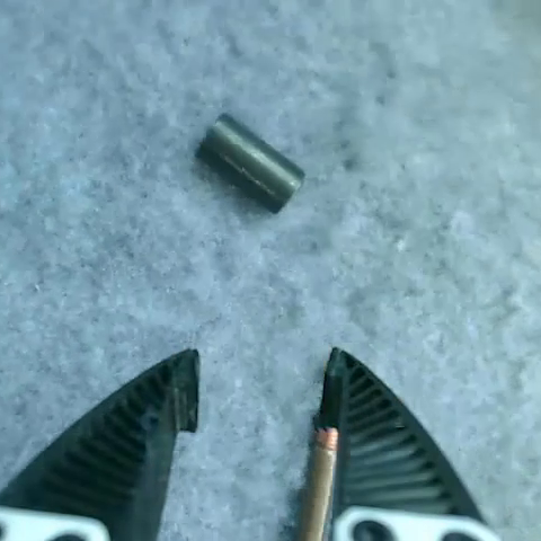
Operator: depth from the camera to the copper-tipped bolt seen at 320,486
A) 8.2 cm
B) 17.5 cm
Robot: B) 17.5 cm
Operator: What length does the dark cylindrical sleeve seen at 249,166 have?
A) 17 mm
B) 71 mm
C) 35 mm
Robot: C) 35 mm
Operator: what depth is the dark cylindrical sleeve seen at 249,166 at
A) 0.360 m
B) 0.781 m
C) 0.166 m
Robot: C) 0.166 m
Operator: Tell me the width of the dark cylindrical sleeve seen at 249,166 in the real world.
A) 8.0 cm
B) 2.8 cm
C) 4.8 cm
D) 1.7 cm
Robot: D) 1.7 cm
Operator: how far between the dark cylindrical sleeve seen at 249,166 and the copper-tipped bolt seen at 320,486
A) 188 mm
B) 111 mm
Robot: B) 111 mm
